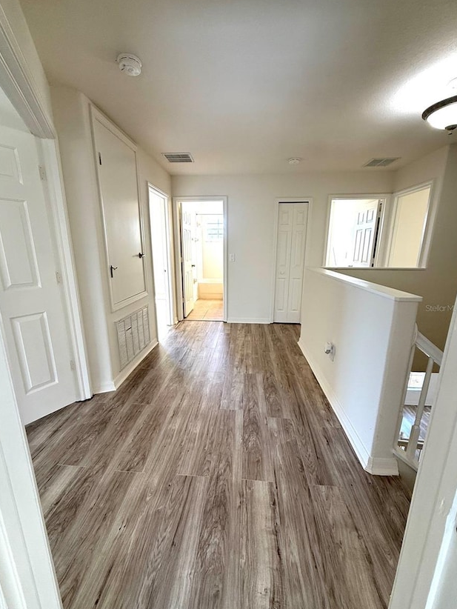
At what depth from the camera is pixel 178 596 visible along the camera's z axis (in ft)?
3.26

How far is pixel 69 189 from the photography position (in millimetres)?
2021

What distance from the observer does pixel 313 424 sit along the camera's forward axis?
6.54ft

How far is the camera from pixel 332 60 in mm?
1597

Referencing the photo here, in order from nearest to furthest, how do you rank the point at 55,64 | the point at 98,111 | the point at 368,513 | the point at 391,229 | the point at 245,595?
the point at 245,595 → the point at 368,513 → the point at 55,64 → the point at 98,111 → the point at 391,229

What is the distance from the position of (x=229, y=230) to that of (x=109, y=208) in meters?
2.28

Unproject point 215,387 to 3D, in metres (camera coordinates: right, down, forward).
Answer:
(-0.13, 0.81, 2.47)

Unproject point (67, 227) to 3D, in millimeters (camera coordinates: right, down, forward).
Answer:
(-1248, -589, 1976)

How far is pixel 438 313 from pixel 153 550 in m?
4.02

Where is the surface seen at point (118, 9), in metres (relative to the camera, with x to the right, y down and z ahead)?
(-0.54, -1.43, 1.26)

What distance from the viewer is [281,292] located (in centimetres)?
452

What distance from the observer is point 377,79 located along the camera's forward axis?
1786 mm

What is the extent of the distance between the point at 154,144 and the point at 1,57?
1.92m

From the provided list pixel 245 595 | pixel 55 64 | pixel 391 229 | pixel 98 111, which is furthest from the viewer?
pixel 391 229

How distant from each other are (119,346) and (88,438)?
3.08ft

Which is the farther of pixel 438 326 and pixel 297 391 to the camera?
pixel 438 326

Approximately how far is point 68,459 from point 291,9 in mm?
2793

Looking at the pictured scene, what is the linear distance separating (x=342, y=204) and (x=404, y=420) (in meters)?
4.60

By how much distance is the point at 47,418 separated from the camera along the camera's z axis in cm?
202

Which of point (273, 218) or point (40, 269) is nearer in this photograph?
point (40, 269)

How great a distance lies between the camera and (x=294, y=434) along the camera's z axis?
1.88m

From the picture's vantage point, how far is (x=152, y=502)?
136cm

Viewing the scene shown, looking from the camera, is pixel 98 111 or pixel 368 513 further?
pixel 98 111
